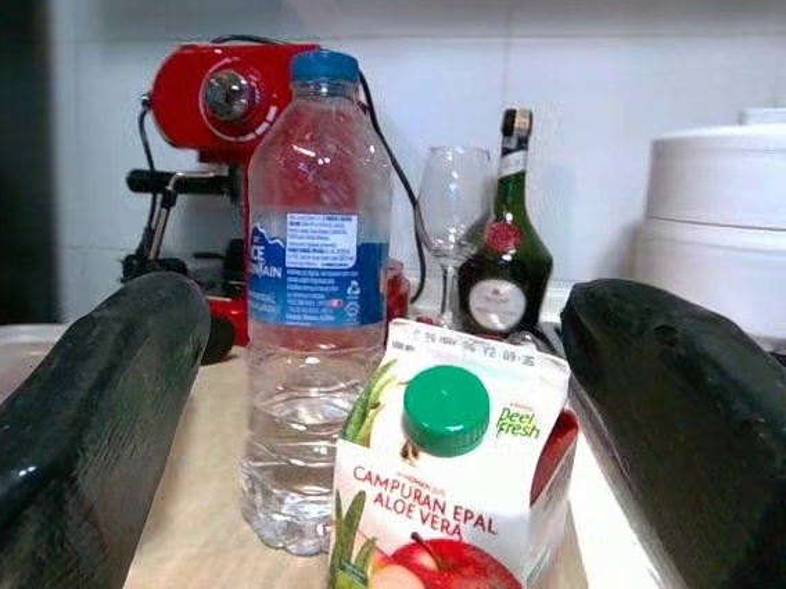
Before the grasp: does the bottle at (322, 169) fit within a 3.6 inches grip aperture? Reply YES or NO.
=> YES
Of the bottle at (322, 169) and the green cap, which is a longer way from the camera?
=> bottle
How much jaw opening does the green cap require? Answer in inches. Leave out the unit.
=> 1.0
